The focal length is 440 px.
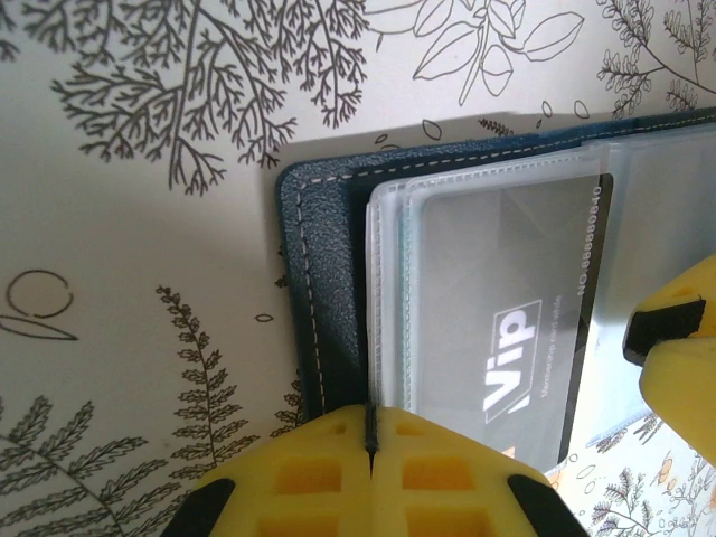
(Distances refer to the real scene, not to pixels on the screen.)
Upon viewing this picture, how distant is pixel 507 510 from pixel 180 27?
79 mm

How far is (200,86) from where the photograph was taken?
0.064 meters

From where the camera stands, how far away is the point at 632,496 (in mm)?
195

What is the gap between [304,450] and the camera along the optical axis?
72 mm

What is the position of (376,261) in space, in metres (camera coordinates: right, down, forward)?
(0.003, -0.001, 0.078)

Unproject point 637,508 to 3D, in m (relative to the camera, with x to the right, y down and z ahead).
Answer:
(0.129, 0.112, 0.203)

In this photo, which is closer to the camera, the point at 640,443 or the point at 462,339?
the point at 462,339

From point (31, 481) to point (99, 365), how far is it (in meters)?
0.020

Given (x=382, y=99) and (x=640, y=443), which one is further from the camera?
(x=640, y=443)

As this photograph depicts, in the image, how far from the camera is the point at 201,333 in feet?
0.243

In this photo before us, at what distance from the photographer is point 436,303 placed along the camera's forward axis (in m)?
0.087

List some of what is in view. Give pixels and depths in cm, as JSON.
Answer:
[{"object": "credit cards", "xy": [503, 337], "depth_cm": 10.0}]

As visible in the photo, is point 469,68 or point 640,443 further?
point 640,443

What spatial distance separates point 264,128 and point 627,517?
0.765 ft

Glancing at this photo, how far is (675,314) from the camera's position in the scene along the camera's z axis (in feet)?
0.351

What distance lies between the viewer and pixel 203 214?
69 mm

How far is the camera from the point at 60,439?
0.067 metres

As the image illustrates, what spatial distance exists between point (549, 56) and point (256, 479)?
10.4 centimetres
